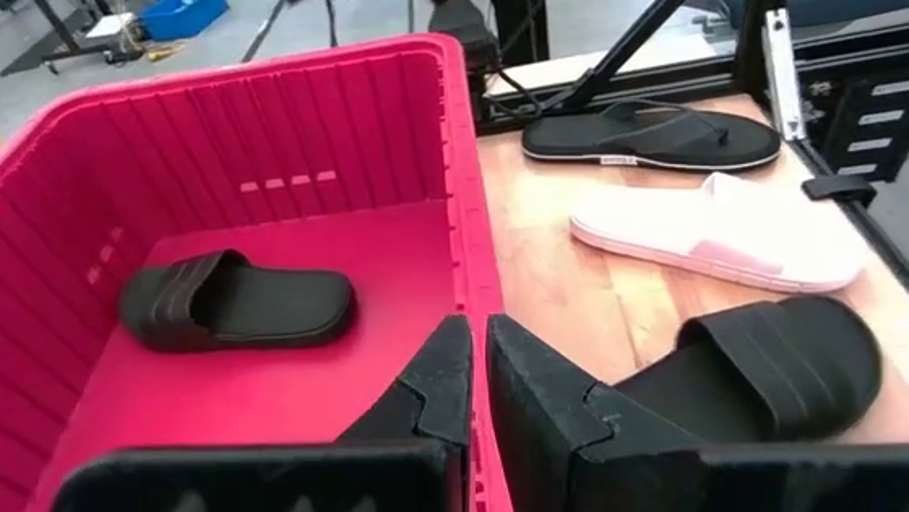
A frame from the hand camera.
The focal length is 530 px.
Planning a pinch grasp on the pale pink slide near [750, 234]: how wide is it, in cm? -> Approximately 9.7 cm.
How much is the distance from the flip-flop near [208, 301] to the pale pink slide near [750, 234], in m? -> Approximately 0.514 m.
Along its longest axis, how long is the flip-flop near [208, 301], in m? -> Approximately 0.249 m.
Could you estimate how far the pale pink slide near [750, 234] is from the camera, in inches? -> Approximately 18.2 in.
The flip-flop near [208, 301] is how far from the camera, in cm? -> Approximately 52.7 cm.
